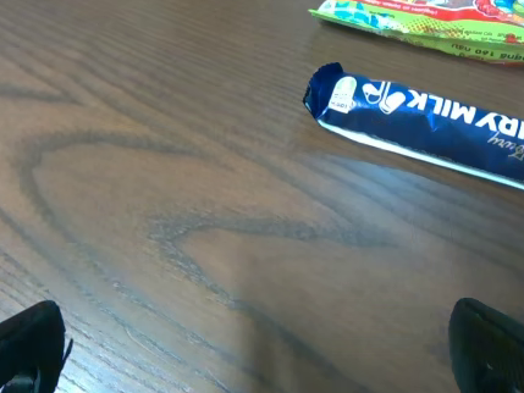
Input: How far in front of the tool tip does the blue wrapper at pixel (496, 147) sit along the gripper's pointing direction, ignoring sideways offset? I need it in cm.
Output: 10.2 cm
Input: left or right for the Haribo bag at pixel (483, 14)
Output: right
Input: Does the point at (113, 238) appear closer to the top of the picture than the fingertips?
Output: yes
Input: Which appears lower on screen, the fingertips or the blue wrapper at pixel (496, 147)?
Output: the fingertips
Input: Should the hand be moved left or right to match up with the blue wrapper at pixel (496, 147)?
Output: right
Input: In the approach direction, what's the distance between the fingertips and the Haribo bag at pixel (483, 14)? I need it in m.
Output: 0.169 m
